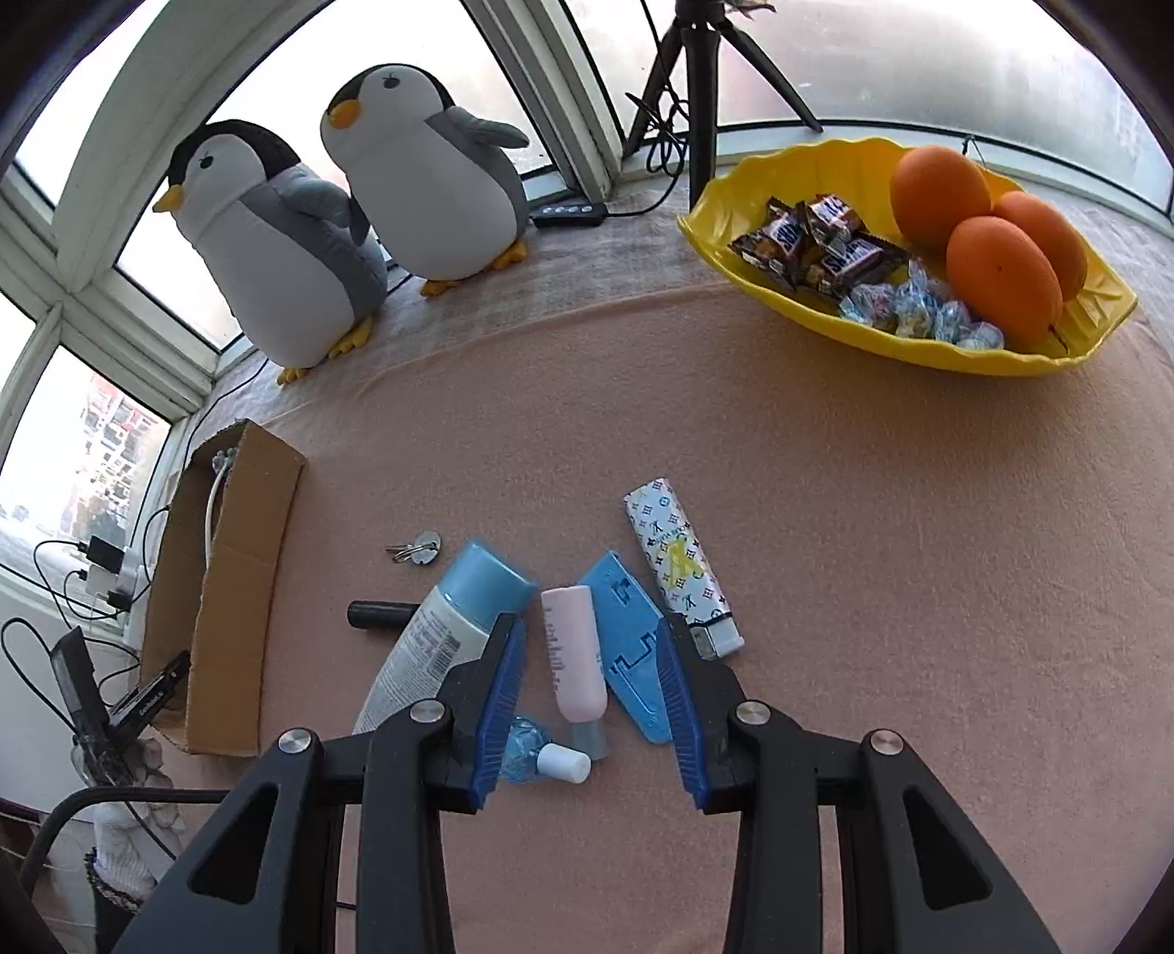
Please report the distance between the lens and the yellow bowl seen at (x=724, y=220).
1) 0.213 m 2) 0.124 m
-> 1
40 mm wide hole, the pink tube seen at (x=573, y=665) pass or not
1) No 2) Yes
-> 2
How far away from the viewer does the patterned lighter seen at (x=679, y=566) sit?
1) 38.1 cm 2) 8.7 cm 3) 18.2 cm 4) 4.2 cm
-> 3
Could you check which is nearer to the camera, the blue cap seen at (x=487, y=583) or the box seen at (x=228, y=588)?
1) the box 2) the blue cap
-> 2
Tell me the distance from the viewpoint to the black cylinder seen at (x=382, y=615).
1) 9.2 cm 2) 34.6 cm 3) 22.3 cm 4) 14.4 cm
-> 3
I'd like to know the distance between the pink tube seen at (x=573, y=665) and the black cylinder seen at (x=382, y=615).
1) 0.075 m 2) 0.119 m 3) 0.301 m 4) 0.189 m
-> 2
